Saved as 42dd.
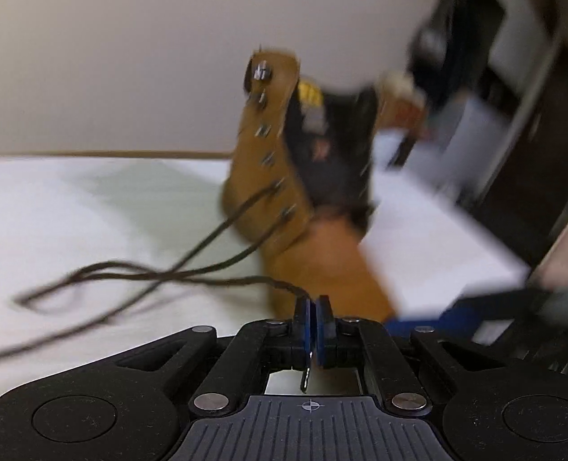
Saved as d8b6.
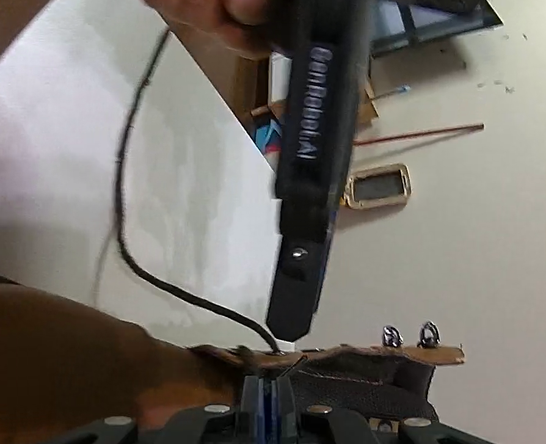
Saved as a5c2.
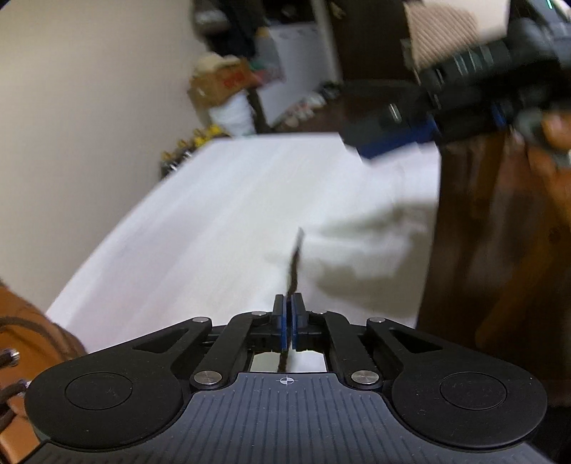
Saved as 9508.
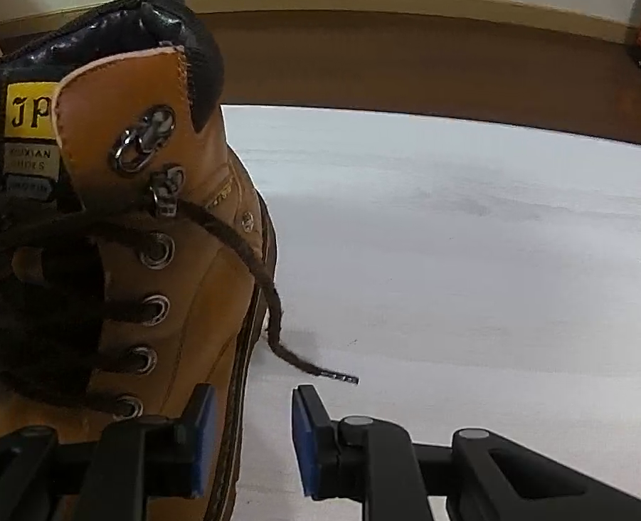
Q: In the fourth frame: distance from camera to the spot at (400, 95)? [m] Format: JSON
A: {"value_m": 1.35}
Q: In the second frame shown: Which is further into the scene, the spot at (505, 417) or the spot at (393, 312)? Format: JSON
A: {"value": "spot at (393, 312)"}
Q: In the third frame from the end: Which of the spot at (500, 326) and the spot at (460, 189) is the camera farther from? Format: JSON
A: {"value": "spot at (460, 189)"}
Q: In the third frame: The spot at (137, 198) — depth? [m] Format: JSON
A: {"value_m": 1.57}
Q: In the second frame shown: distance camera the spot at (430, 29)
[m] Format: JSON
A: {"value_m": 2.32}
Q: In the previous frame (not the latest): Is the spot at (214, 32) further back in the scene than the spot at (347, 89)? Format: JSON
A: {"value": false}
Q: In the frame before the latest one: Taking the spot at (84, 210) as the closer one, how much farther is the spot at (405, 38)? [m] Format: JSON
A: {"value_m": 0.84}
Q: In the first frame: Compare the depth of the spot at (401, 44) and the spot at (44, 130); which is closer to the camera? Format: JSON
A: {"value": "spot at (44, 130)"}
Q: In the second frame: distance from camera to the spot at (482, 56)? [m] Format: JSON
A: {"value_m": 2.20}
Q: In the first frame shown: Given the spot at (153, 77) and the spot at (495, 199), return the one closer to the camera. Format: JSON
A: {"value": "spot at (153, 77)"}
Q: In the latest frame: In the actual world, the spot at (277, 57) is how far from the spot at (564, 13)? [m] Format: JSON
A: {"value_m": 0.94}
